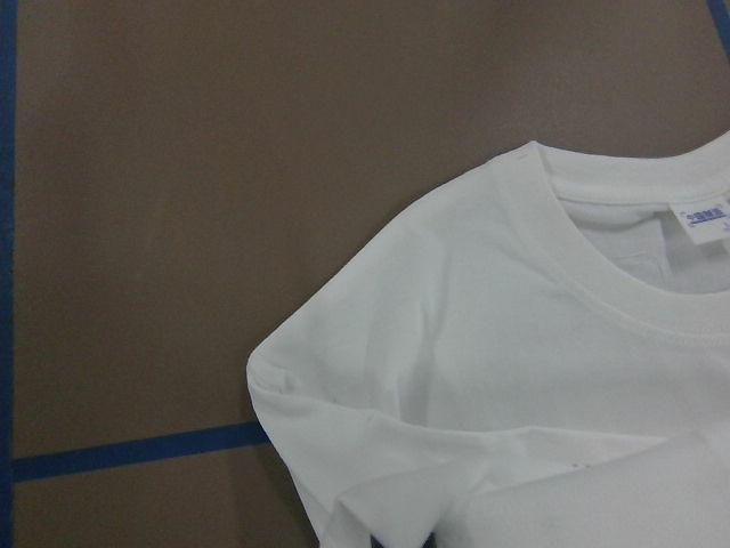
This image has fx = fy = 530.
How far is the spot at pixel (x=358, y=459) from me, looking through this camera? I'd say 9.0 inches.
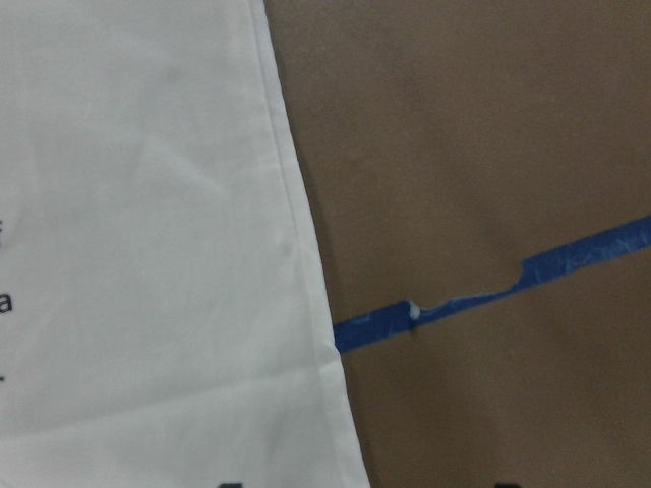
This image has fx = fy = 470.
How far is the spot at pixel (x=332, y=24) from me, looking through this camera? I'd say 6.8 inches.
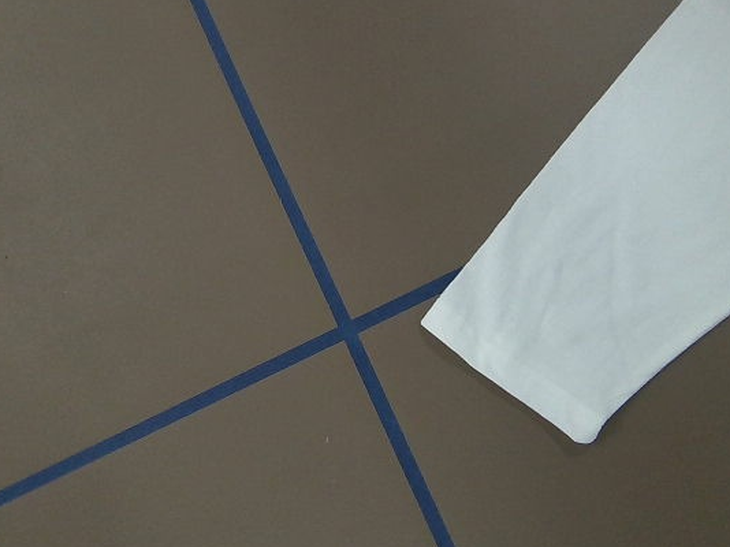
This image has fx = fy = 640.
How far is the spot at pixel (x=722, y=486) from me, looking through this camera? I'd say 14.9 inches.
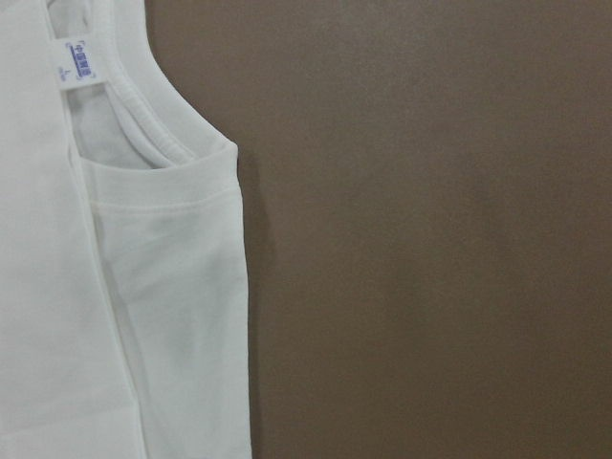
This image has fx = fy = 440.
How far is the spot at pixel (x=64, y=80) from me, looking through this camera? I'd say 9.4 inches.
